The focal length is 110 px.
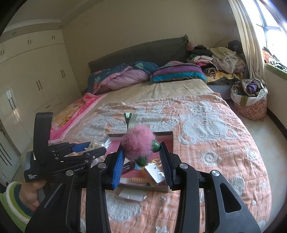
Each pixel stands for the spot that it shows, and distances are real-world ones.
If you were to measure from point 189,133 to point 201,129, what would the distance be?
6.1 cm

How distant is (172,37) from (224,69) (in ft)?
3.81

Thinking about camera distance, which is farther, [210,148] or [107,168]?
[210,148]

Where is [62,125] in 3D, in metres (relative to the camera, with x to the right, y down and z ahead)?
(-0.731, 0.075, 0.808)

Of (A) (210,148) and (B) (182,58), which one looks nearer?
(A) (210,148)

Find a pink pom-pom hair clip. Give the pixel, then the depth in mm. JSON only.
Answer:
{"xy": [138, 140], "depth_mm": 110}

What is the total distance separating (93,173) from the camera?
0.205 feet

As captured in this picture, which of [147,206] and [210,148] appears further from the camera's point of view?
[210,148]

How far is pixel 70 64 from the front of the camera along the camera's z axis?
89.03 inches

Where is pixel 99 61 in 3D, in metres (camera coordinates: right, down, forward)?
(-0.946, -1.218, 2.063)

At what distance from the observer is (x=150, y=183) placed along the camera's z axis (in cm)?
26.7

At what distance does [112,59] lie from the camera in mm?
1992

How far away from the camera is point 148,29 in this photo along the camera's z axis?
1.66 meters

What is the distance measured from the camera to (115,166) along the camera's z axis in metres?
0.07

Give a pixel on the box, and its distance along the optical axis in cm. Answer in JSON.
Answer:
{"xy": [167, 133], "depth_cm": 41.7}

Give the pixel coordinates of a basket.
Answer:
[249, 100]

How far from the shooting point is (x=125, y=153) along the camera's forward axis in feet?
0.36

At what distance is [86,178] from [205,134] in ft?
1.44

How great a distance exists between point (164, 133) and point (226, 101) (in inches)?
57.34

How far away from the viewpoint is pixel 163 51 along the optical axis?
5.588 ft
